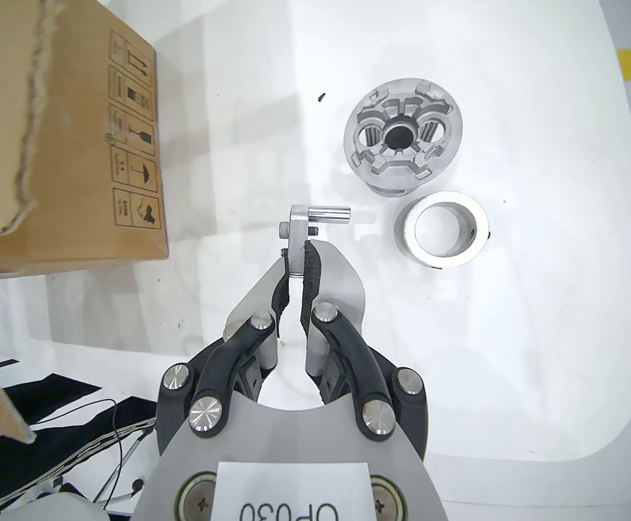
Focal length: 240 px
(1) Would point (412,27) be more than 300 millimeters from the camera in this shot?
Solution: no
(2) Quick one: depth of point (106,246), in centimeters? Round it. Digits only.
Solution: 19
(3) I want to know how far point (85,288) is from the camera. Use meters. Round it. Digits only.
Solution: 0.30
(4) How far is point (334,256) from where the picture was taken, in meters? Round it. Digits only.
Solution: 0.11
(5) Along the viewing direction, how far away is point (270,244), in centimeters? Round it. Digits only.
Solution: 20
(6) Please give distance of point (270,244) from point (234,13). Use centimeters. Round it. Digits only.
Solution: 23
